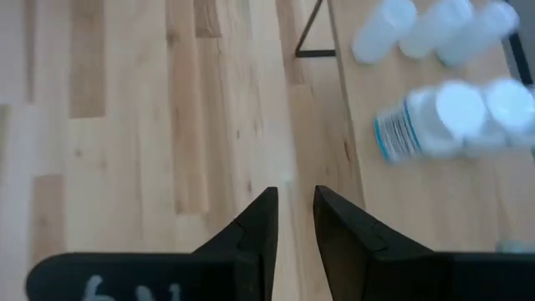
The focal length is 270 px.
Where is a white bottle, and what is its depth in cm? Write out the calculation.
Pixel: (390, 21)
Endpoints: (370, 17), (396, 43)
Size in pixels = √((396 - 370)² + (43 - 17)²) = 37 px
Actual size ≈ 3.3 cm
Distance = focal length × actual size / size in pixels = 270 × 3.3 / 37 = 24.1 cm
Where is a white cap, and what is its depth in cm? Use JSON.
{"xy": [510, 99], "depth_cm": 19.7}
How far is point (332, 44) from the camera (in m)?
0.44
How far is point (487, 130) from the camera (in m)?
0.20
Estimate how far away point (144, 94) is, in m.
0.38
